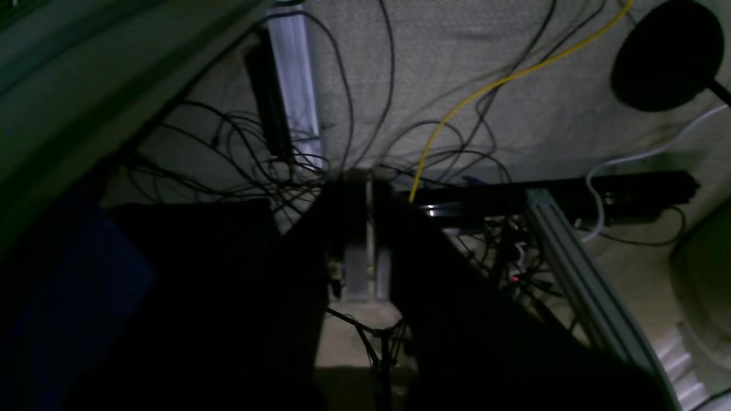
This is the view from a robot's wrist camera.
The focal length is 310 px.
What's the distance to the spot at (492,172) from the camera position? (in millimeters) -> It's 693 mm away.
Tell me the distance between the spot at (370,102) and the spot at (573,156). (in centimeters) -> The distance is about 44.6 cm.
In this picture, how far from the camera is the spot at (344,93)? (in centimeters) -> It's roughly 57.2 cm from the lens.
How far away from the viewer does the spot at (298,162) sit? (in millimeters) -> Looks like 628 mm.
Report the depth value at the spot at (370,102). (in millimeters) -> 585 mm or so.
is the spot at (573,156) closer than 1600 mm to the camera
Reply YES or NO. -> YES.
